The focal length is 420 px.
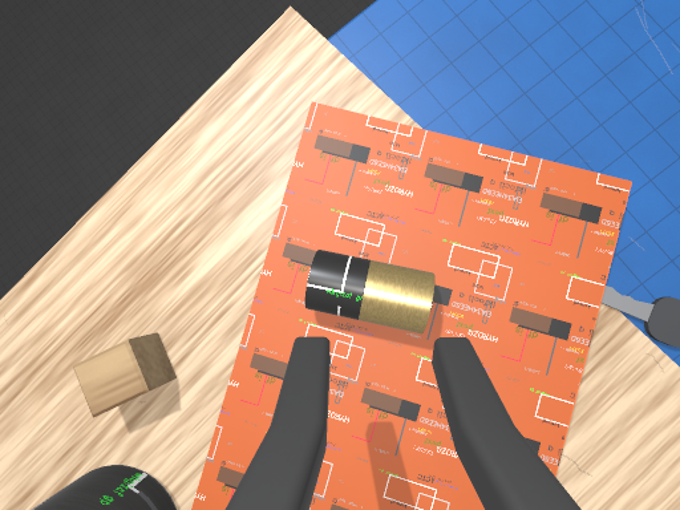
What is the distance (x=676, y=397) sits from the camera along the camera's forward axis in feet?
0.640

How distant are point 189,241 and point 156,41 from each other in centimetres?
92.9

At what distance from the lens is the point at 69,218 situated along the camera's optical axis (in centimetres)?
93.2

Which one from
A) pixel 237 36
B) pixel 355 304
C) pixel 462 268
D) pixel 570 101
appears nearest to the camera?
pixel 355 304

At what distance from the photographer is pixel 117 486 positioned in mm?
190

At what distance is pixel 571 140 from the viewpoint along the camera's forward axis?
0.208 m

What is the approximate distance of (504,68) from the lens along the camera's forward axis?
0.699ft

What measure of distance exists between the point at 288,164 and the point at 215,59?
2.786ft

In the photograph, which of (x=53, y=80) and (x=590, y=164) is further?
(x=53, y=80)

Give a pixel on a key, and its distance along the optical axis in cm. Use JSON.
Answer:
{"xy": [652, 315], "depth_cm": 19.5}

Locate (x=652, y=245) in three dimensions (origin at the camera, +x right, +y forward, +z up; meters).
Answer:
(0.151, 0.202, 0.005)

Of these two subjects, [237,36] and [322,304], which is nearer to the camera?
[322,304]

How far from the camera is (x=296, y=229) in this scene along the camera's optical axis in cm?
19.5

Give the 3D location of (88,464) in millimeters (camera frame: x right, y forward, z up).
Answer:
(-129, 215, -107)

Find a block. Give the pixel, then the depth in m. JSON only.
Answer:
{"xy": [124, 372], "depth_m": 0.186}

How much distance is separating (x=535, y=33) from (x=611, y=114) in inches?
2.20

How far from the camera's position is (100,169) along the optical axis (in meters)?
0.934

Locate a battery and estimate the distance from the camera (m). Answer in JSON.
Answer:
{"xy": [369, 291], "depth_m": 0.164}

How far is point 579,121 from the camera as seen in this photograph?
0.208 m

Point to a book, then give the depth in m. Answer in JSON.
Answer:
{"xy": [492, 290], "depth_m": 0.186}

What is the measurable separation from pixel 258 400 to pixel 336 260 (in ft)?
0.250
